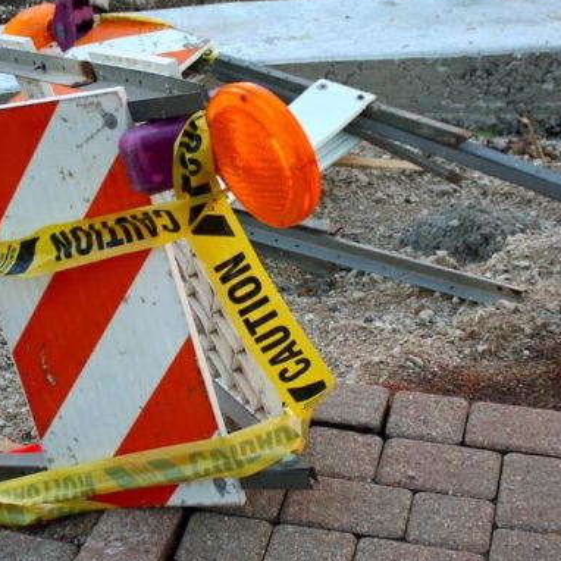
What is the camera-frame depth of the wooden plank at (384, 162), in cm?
513.7
